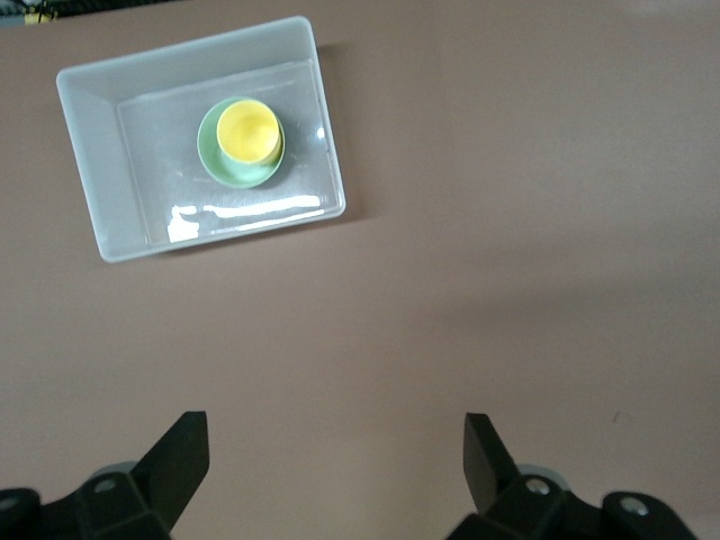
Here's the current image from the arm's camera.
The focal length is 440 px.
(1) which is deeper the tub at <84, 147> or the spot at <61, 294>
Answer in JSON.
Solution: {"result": "spot at <61, 294>"}
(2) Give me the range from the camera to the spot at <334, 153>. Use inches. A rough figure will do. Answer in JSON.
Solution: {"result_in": 21}
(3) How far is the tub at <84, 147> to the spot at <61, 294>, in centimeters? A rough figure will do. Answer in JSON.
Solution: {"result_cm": 24}
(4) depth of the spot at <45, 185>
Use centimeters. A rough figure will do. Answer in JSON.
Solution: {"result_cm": 64}
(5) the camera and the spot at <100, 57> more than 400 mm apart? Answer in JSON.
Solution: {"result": true}
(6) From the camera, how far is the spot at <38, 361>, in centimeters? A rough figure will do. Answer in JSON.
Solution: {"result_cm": 67}
